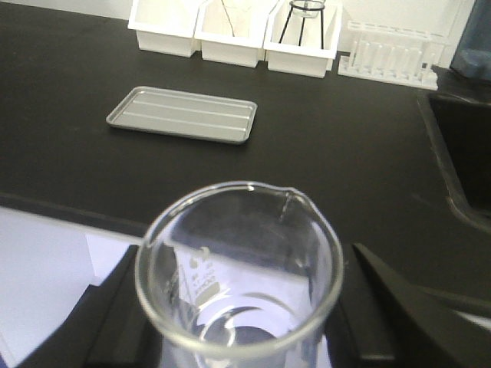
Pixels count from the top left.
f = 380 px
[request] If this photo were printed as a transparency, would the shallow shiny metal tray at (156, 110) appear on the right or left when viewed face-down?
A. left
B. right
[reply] B.
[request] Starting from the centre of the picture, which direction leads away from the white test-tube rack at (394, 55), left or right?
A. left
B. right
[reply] A.
